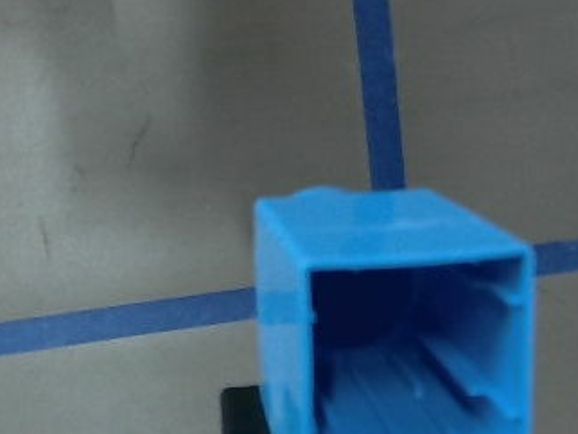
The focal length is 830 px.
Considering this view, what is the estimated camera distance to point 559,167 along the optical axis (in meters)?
0.25

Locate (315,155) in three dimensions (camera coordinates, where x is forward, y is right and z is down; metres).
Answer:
(0.238, 0.007, -0.018)

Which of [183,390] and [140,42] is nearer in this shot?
[140,42]

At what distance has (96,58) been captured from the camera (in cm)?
22.4

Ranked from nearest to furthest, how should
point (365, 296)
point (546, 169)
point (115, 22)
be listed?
point (365, 296)
point (115, 22)
point (546, 169)

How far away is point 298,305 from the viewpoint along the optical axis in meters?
0.12

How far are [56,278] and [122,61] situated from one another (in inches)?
2.59

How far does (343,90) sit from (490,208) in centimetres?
5.6

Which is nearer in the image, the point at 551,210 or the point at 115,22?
the point at 115,22

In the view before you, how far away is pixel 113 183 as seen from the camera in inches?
9.20

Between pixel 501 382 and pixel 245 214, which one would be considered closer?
pixel 501 382

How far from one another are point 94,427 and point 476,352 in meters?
0.14

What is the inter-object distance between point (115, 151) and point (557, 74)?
0.418ft

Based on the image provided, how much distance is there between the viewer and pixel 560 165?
248 millimetres

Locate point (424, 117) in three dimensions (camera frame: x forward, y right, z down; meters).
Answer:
(0.239, 0.039, -0.029)

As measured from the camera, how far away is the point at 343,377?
15.6 cm

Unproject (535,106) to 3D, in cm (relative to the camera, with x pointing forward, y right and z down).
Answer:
(24.2, 7.0, -3.2)

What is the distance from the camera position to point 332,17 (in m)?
0.23

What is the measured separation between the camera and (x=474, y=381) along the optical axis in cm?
14.4

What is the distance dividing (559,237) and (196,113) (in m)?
0.11

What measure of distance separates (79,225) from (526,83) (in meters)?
0.13

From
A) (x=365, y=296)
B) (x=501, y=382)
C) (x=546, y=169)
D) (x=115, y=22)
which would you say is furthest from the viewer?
(x=546, y=169)

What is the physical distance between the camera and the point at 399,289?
162mm
